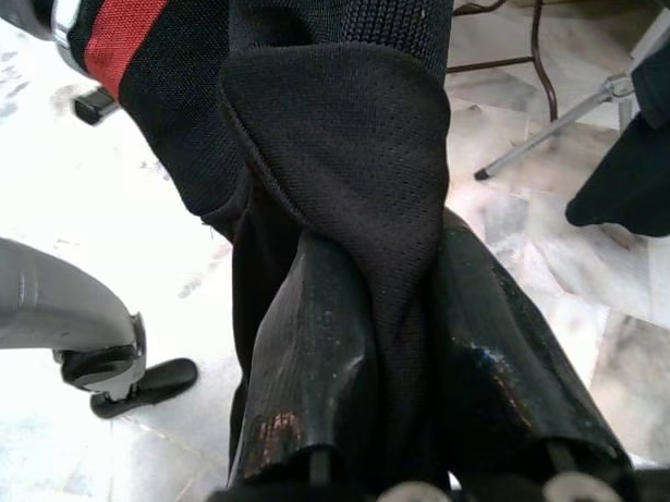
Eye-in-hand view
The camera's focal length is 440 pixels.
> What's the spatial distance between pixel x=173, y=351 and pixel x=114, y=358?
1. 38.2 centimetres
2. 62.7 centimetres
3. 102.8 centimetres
1
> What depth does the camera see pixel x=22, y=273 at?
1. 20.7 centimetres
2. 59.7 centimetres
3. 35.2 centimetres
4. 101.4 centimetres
3
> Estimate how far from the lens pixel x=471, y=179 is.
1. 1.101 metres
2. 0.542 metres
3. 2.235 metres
1
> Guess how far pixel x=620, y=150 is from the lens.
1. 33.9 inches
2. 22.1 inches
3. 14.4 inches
1
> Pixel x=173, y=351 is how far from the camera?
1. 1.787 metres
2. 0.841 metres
2
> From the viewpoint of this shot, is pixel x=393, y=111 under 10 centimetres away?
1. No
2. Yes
2
